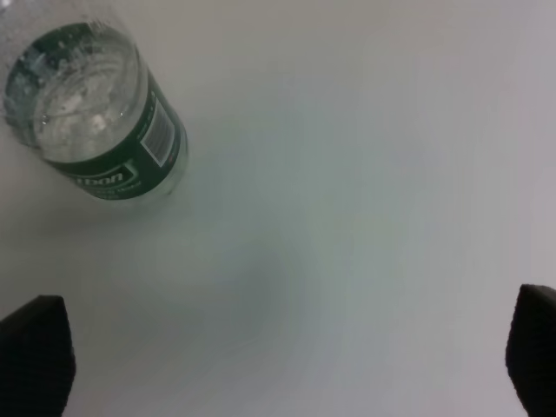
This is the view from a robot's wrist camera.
gripper translation to the bottle seen at column 83, row 102 ... left by 7cm, then up by 4cm, then forward by 8cm
